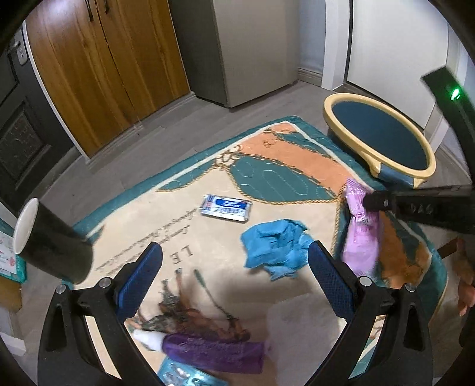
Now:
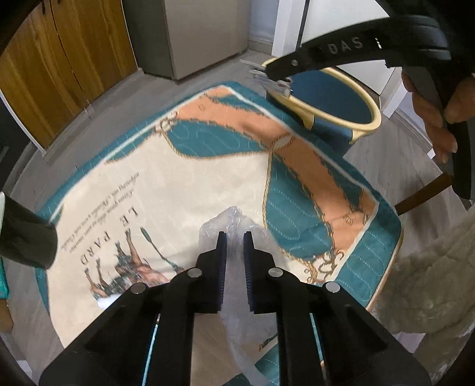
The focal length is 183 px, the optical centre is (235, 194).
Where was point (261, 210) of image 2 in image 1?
hidden
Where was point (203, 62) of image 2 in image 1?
[256, 92]
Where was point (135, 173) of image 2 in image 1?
[192, 208]
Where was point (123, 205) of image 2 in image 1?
[175, 241]
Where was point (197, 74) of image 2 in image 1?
[251, 103]
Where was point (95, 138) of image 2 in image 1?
[144, 157]
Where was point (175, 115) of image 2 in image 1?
[238, 149]
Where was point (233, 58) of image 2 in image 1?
[285, 89]
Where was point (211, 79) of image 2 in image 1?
[265, 110]
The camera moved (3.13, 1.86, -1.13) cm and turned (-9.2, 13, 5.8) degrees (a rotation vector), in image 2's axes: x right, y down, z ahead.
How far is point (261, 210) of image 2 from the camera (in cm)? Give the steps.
In image 1: hidden, so can't triangulate
Depth ≈ 19.9 cm
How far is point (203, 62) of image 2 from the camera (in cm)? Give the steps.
In image 1: (256, 92)
Lens distortion: too large to triangulate
Depth ≈ 68.7 cm
